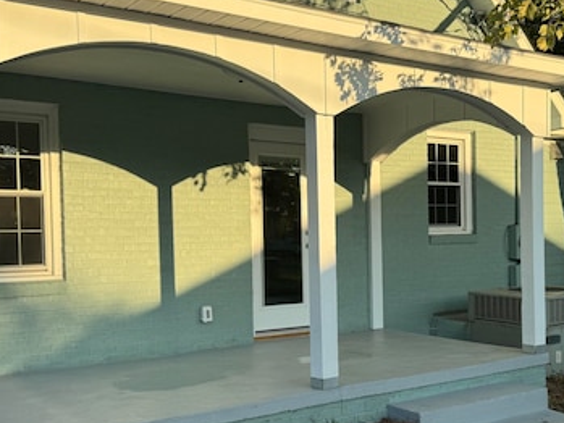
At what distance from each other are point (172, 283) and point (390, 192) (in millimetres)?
2969

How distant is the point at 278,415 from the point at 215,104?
3.68 metres

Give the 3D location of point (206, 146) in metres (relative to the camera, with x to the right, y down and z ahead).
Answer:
(-0.74, -0.64, 7.65)

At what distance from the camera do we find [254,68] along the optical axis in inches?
209

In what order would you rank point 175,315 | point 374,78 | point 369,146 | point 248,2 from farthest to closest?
point 369,146 > point 175,315 > point 374,78 > point 248,2

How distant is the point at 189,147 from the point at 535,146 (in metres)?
3.28

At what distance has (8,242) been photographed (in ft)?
21.9

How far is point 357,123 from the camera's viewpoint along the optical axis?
8814 mm

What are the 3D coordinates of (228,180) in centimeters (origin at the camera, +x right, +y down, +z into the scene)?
(-53, -31, 780)

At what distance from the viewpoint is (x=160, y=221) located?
736 centimetres

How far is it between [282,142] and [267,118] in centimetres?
31

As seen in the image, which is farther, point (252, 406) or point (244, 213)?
point (244, 213)

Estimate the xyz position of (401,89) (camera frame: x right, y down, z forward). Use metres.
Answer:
(0.96, -0.97, 6.10)

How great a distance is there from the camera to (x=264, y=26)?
5155mm

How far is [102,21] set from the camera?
15.4ft

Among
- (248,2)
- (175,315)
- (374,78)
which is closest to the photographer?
(248,2)

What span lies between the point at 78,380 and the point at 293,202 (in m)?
3.19

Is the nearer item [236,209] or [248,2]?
[248,2]

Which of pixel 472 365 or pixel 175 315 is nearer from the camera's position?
pixel 472 365

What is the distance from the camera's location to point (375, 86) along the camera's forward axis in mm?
5941

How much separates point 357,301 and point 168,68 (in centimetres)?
359

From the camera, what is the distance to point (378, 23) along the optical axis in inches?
222

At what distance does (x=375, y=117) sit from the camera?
8664 mm
